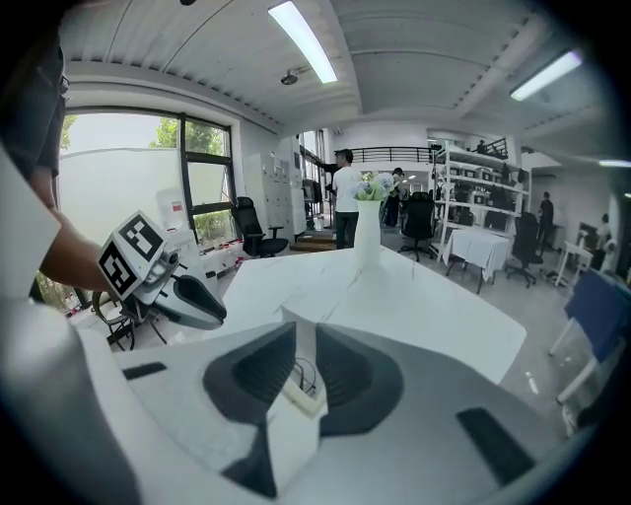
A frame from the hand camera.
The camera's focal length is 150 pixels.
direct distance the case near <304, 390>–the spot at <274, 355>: 0.157 m.
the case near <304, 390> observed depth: 0.158 m.
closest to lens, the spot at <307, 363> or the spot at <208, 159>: The spot at <307, 363>.
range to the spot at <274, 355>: 0.071 m.
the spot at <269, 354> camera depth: 0.068 m.
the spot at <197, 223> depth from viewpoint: 2.095 m.
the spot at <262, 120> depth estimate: 2.359 m.
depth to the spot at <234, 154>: 2.246 m.
